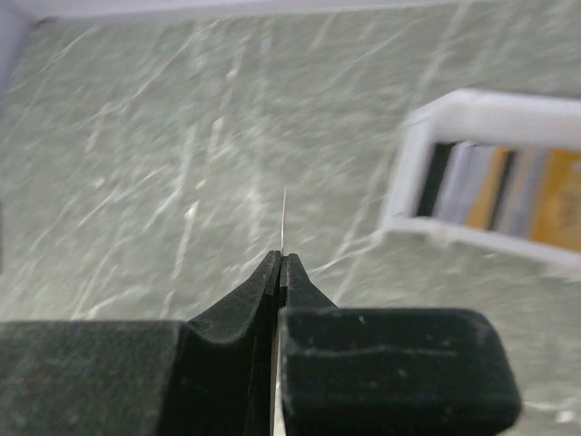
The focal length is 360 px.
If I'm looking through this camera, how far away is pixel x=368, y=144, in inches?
about 15.3 in
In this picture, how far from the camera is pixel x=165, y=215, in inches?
about 18.2 in
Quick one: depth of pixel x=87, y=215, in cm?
about 51.3 cm
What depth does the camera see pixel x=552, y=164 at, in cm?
about 30.0 cm
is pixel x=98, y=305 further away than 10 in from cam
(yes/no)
yes
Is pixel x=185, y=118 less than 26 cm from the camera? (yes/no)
no
